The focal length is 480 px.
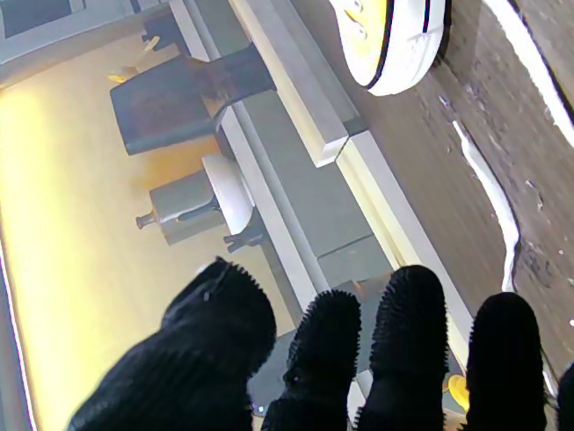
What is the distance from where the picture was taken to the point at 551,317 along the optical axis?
26.5 centimetres

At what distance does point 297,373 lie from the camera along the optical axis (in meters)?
0.11

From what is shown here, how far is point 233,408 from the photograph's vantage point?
0.07 meters

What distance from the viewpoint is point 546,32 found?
0.575 feet

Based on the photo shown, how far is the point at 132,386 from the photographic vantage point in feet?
0.22

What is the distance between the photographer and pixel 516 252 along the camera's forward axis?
0.924 ft

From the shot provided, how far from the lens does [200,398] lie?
0.215 feet

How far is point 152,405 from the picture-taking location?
0.208 ft

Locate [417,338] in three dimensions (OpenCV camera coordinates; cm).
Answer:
(2.9, 2.7, 10.1)

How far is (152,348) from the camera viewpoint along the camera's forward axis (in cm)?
7.2
